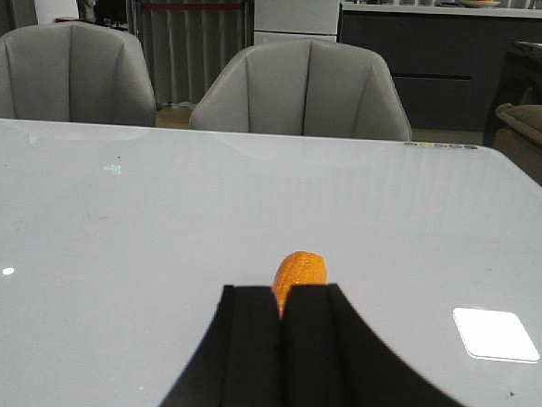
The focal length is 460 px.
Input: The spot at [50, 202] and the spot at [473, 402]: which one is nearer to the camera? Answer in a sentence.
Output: Between the spot at [50, 202] and the spot at [473, 402], the one more in the foreground is the spot at [473, 402].
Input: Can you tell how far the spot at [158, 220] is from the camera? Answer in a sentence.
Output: The range from the camera to the spot at [158, 220] is 0.561 m.
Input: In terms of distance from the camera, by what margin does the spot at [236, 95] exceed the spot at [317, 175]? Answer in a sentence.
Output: The spot at [236, 95] is farther from the camera than the spot at [317, 175] by 0.325 m.
